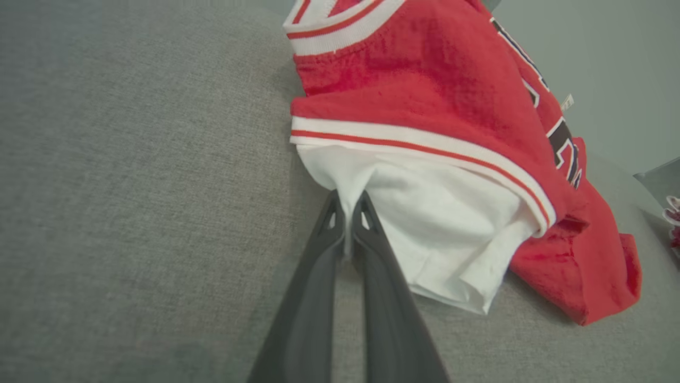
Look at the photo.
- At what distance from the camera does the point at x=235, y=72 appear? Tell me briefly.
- It's about 172 mm away.
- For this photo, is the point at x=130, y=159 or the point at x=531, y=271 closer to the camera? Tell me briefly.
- The point at x=130, y=159, it seems.
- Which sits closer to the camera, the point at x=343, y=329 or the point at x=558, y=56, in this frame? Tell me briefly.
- The nearer one is the point at x=343, y=329.
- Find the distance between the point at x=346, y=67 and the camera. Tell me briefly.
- Around 131 mm.
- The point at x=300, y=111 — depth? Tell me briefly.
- Depth: 132 mm.
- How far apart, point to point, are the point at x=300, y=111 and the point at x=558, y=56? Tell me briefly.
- Around 614 mm.
